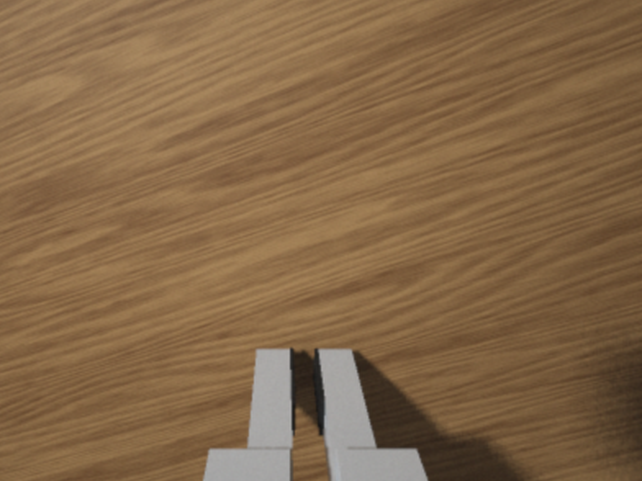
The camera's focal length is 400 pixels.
### Tell me the distance from the viewpoint to the surface at (413, 249). Give it in mm.
Measured from the camera, the surface at (413, 249) is 166mm away.

### How far away does the surface at (72, 166) sit from the point where this was shot? Give it in mm.
From the viewpoint of this photo, the surface at (72, 166) is 159mm away.

### The surface at (71, 426) vs the surface at (477, 112): is the first one nearer the camera?
No

### what depth is the surface at (515, 164) at
Give it in mm.
In this image, the depth of the surface at (515, 164) is roughly 159mm.

